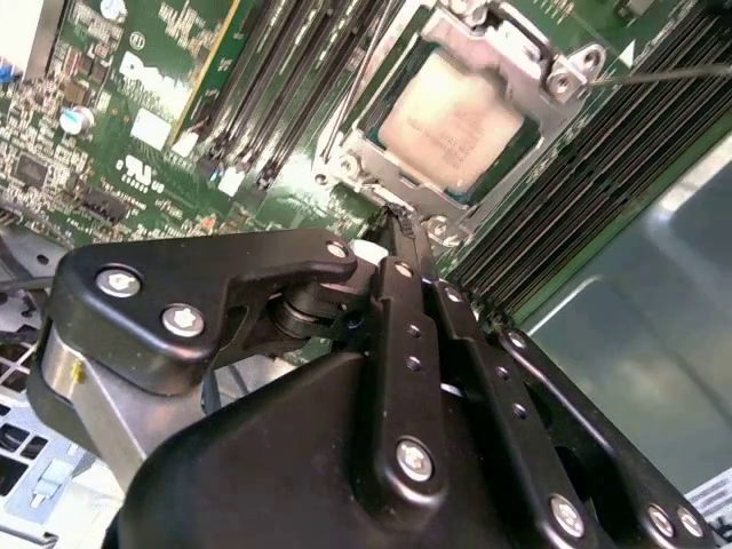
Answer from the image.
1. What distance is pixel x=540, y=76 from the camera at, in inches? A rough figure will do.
The distance from the camera to pixel x=540, y=76 is 6 inches.
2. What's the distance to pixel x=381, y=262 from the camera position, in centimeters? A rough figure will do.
Pixel x=381, y=262 is at a depth of 13 centimeters.
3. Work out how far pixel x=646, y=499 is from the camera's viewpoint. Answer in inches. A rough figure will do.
Pixel x=646, y=499 lies at roughly 3 inches from the camera.
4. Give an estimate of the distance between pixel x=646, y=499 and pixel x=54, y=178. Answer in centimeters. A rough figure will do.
Pixel x=54, y=178 lies at a distance from pixel x=646, y=499 of about 23 centimeters.
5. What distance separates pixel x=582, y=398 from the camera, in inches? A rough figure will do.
From the lens, pixel x=582, y=398 is about 4 inches away.
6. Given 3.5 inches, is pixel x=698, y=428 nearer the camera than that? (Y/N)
N
